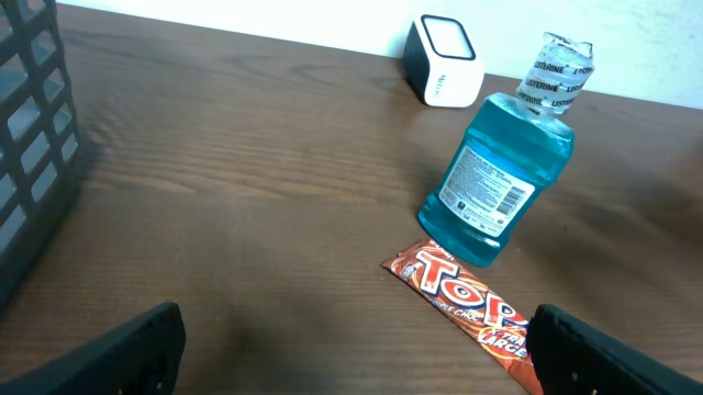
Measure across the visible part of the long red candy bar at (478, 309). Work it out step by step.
Physical span ≈ 3.6 cm
Opposite edges: (462, 328), (493, 293)
Span in the image = √((493 - 462)² + (328 - 293)²) = 47 px
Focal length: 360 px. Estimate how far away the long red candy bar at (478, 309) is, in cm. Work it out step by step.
Depth = focal length × physical span / span in the image = 360 × 3.6 / 47 = 27.6 cm
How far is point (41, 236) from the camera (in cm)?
23.0
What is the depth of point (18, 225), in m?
0.194
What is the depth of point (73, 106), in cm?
23.1
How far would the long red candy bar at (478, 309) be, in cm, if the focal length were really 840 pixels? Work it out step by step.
Depth = focal length × physical span / span in the image = 840 × 3.6 / 47 = 64.3 cm
